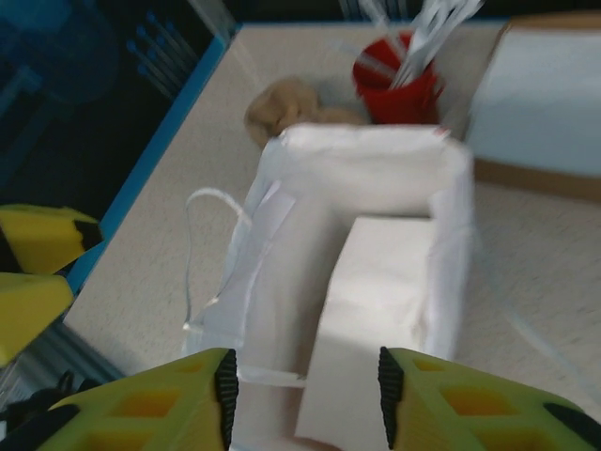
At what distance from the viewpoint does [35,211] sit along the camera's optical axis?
24.3 centimetres

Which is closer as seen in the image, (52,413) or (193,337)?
(52,413)

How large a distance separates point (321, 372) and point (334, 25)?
63.0 cm

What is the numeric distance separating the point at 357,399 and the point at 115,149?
67.9cm

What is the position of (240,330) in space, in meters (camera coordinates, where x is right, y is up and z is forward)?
(-0.043, -0.071, 0.259)

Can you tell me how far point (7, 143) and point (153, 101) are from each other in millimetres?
278

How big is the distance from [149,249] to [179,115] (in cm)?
31.1

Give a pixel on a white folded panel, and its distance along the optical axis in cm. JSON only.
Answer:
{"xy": [376, 301], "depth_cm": 30.5}

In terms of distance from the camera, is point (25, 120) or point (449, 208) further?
point (25, 120)

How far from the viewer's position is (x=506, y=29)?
1.535ft

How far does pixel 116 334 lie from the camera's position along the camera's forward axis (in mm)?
598

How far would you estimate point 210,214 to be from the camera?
2.029 ft

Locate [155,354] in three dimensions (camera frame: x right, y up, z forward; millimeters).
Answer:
(-220, -188, 550)

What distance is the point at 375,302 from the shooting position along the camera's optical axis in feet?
1.00

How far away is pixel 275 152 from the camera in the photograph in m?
0.26

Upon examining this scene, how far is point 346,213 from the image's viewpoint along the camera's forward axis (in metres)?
0.36

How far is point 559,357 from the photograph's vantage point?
13.96 inches

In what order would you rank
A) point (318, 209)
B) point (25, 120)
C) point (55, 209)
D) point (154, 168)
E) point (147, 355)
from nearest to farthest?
point (55, 209) → point (318, 209) → point (147, 355) → point (25, 120) → point (154, 168)
